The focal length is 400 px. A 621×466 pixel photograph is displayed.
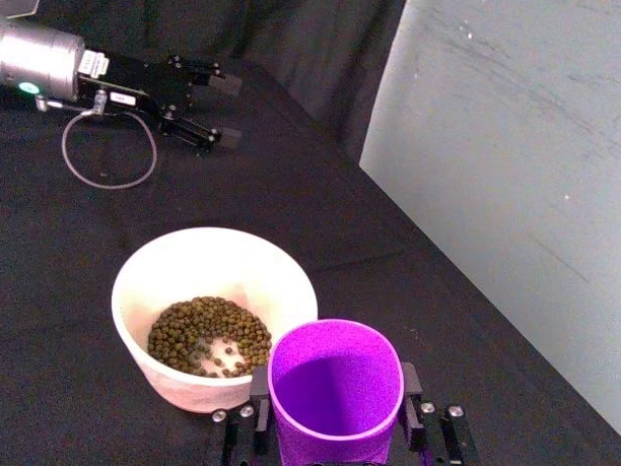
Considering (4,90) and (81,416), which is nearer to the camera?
(81,416)

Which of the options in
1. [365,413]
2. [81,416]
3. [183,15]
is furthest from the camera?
[183,15]

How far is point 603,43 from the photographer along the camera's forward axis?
1.882ft

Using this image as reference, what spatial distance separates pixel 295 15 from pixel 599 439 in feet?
2.780

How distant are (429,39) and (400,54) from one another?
84 mm

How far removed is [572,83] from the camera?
2.004 ft

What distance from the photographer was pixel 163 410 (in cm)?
27.0

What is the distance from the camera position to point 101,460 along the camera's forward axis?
0.780 ft

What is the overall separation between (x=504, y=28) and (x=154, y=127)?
605 millimetres

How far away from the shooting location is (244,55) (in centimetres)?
85.3

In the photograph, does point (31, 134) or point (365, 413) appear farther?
point (31, 134)

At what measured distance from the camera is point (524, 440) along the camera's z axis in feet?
1.091

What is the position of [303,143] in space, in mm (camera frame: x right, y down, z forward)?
(-10, -140, 628)

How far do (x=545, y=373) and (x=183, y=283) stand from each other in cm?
35.6

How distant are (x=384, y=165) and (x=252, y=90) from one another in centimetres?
39.9

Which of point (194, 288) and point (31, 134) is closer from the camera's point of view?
point (194, 288)

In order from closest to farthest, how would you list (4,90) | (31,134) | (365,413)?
(365,413), (31,134), (4,90)

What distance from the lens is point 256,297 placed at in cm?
33.1

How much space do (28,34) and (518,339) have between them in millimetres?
539

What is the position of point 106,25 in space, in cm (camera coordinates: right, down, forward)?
(-36.9, -37.4, 71.1)

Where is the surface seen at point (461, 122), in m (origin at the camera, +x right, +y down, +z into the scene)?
(0.296, -0.217, 0.785)

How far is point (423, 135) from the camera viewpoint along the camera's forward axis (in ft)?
2.851

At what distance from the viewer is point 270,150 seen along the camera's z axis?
587 mm
